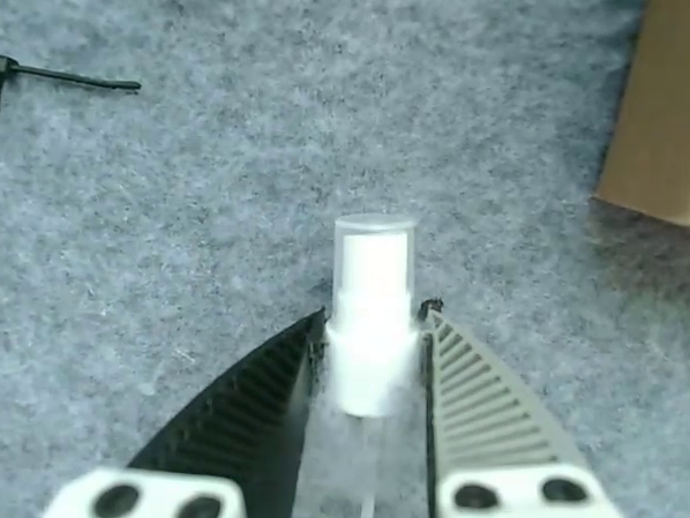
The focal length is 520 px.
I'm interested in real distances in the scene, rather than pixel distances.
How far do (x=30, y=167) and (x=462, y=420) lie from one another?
12.5 cm

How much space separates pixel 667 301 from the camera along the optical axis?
0.444 feet

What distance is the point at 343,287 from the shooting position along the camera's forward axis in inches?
4.79

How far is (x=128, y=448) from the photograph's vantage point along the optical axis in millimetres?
157

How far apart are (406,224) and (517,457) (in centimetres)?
6.4

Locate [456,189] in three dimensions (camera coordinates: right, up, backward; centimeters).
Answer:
(2.8, 1.8, -13.1)

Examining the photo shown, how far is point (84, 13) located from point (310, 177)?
0.222 ft

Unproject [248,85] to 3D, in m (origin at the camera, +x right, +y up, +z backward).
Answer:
(-0.024, 0.043, -0.129)

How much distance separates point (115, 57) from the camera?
0.425ft

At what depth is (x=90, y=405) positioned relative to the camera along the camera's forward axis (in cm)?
15.5

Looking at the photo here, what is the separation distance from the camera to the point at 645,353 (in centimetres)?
13.9

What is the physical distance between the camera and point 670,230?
0.131m

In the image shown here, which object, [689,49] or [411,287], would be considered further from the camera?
[411,287]

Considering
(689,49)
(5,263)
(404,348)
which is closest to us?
(689,49)

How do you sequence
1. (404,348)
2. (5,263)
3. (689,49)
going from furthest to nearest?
(5,263) → (404,348) → (689,49)

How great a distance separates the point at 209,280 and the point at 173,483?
7.2 cm

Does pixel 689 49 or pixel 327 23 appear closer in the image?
pixel 689 49

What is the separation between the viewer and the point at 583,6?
0.391 feet

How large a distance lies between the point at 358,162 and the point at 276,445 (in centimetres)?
7.1

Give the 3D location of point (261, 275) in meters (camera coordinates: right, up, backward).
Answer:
(-0.023, -0.004, -0.141)

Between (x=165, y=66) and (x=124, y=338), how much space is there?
0.246 ft

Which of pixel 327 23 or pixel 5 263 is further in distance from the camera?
pixel 5 263

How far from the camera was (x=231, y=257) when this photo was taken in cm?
14.0
